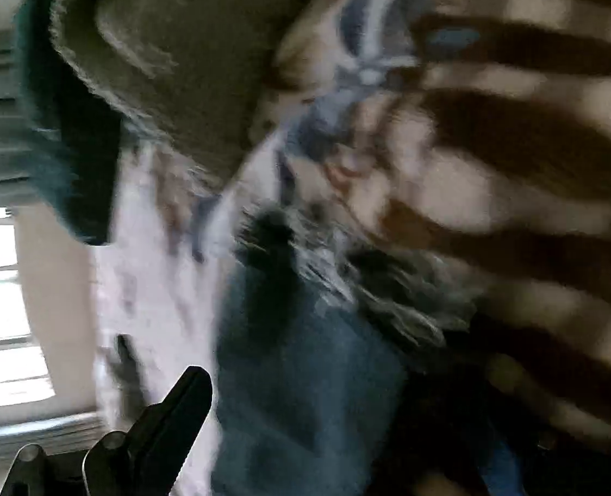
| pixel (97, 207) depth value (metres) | 0.65 |
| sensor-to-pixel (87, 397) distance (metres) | 1.87 |
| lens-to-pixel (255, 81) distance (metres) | 0.16 |
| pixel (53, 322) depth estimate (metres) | 1.59 |
